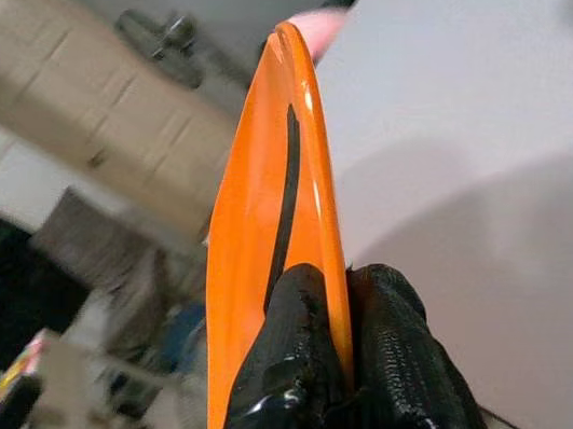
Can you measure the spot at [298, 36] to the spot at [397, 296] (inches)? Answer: It comes to 2.6 in.
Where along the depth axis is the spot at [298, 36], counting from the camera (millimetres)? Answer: 104 mm from the camera.
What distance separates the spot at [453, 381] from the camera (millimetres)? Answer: Close to 63 mm.
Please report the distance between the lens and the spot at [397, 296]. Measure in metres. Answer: About 0.078 m.
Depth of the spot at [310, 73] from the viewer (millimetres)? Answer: I'd say 97 mm.
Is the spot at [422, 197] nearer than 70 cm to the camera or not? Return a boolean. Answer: true
